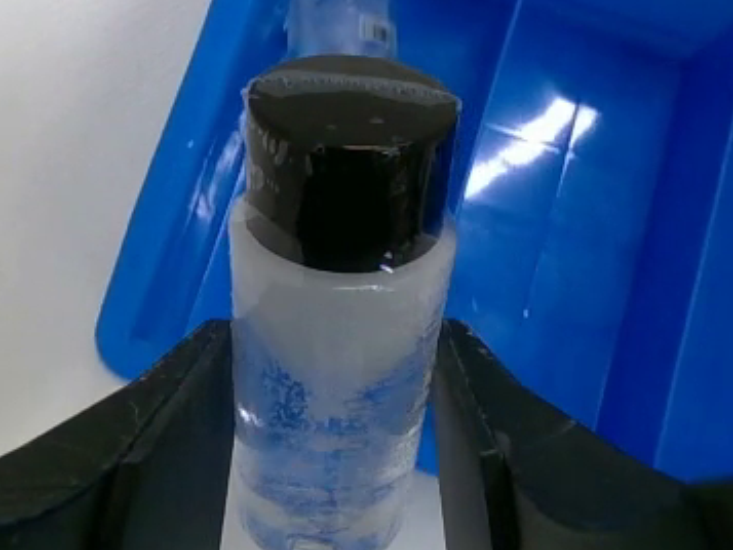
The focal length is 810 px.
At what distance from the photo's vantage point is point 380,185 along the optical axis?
0.328 ft

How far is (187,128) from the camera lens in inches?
8.86

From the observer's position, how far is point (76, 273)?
0.298 m

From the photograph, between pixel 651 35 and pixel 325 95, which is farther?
pixel 651 35

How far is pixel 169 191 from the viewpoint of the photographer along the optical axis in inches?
8.74

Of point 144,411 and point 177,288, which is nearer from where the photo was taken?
point 144,411

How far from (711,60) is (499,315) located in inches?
4.87

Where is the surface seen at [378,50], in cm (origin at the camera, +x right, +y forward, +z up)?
(0.4, 27.7, 7.8)

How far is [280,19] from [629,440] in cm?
18.7

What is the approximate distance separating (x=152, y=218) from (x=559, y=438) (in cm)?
15.7

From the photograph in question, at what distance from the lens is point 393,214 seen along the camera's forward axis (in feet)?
0.337

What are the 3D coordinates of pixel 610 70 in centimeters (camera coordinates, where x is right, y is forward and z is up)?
(9.9, 32.3, 8.3)

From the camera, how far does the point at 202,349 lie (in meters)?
0.123

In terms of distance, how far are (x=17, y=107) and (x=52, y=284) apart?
70mm

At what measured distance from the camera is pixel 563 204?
0.313 meters

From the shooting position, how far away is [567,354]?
0.305m

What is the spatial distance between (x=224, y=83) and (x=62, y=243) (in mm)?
110

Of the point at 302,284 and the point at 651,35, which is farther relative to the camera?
the point at 651,35

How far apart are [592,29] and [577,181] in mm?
61

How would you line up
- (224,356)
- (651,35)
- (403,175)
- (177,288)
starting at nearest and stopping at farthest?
1. (403,175)
2. (224,356)
3. (177,288)
4. (651,35)

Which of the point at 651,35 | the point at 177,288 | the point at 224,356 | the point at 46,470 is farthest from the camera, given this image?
the point at 651,35

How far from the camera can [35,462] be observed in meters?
0.082

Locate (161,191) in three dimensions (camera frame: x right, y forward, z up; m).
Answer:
(-0.057, 0.222, 0.023)
